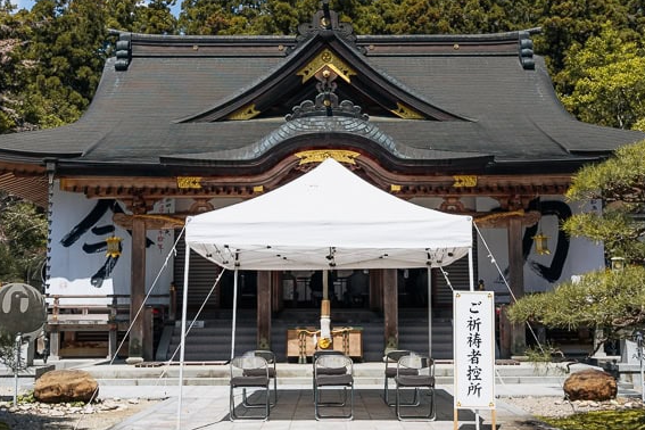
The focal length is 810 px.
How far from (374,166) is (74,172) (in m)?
5.93

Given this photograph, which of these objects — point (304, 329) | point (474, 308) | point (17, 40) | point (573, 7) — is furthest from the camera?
point (573, 7)

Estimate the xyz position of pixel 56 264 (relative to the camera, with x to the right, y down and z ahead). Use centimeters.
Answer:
(-563, 104, 1709)

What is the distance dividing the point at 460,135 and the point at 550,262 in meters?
3.45

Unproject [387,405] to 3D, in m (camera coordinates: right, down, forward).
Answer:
(0.90, 2.63, 11.19)

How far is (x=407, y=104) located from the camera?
18.7m

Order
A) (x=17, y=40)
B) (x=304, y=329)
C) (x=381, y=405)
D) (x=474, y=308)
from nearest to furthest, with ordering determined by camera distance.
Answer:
1. (x=474, y=308)
2. (x=381, y=405)
3. (x=304, y=329)
4. (x=17, y=40)

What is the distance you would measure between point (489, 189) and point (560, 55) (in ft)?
69.7

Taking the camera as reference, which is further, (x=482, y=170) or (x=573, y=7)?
(x=573, y=7)

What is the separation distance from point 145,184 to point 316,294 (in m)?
5.57

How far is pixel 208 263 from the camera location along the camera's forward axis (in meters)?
18.8

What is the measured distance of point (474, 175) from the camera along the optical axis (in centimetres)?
1612

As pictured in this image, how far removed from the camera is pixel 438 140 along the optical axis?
1810 centimetres

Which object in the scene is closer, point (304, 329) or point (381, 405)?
point (381, 405)

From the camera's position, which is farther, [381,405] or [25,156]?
[25,156]

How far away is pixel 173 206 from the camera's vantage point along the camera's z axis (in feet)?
56.2

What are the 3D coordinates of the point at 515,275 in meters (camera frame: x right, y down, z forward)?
(3.91, 1.23, 16.32)

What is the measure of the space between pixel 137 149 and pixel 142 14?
82.2ft

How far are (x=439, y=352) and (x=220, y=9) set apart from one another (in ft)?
91.7

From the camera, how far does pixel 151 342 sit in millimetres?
16077

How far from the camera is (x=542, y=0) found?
36.4 meters

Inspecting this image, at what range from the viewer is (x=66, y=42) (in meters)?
37.8

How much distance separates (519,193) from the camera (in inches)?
652
